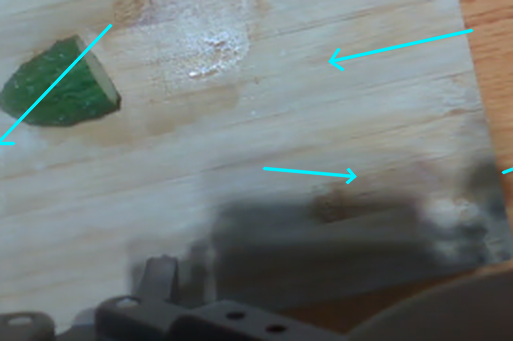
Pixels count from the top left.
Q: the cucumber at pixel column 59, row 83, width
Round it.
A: approx. 5 cm
